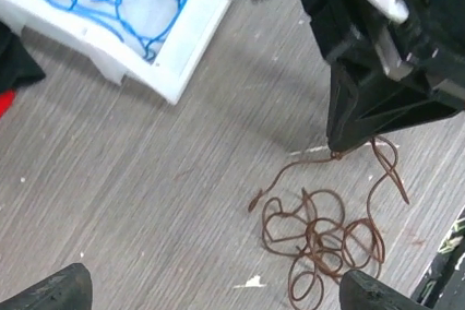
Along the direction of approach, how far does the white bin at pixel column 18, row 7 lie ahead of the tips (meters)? 0.202 m.
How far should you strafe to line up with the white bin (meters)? 0.122 m left.
